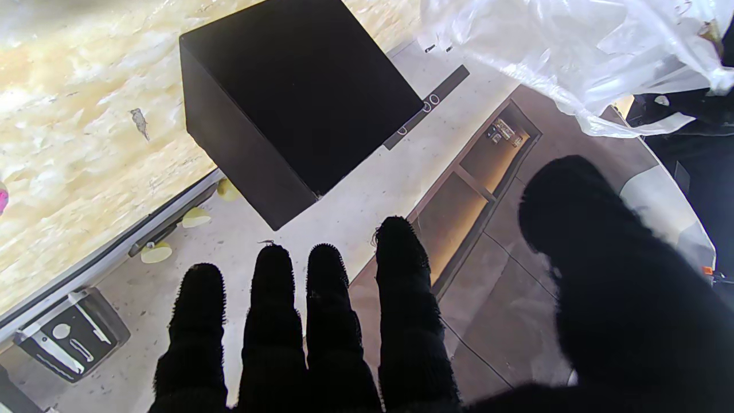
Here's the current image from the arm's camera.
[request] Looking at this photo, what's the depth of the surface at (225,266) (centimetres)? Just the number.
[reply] 53.1
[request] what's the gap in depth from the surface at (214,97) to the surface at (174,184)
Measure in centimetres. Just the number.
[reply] 22.5
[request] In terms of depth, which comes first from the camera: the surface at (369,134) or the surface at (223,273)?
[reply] surface at (369,134)
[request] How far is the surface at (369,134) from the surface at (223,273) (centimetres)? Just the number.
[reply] 39.9
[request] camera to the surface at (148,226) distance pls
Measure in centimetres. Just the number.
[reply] 52.7
